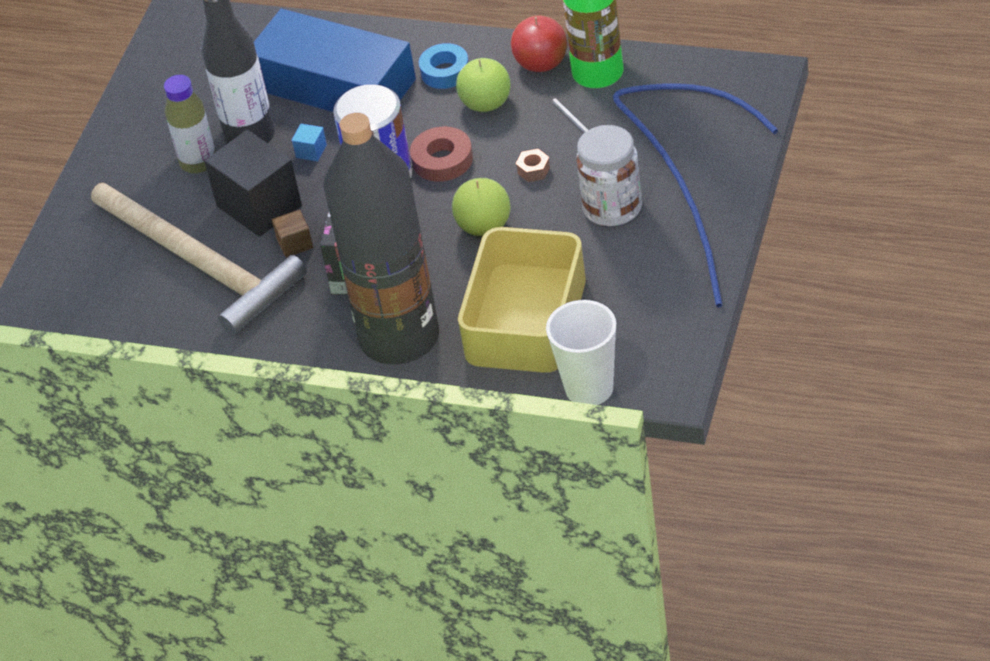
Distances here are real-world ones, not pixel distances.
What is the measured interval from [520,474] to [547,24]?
79.5 centimetres

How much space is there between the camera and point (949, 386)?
377.7 centimetres

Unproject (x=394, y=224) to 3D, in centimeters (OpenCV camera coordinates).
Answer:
(-10.1, -10.6, 264.8)

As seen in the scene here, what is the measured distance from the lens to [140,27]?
3213 millimetres

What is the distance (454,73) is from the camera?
306.3 centimetres

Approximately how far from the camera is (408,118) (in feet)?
10.003

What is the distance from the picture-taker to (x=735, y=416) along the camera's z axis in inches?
149.02

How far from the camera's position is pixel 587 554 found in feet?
8.134

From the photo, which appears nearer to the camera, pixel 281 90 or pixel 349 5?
pixel 281 90

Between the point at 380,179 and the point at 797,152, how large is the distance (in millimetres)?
1633

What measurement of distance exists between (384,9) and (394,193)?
6.231 ft

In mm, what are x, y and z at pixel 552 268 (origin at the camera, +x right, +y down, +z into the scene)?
(63, -68, 2857)

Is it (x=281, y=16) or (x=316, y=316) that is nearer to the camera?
(x=316, y=316)

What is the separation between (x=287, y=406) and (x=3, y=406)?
311mm

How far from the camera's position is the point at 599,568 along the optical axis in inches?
98.07

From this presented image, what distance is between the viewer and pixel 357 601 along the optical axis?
2645 mm

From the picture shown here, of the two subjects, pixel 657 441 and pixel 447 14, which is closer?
pixel 657 441
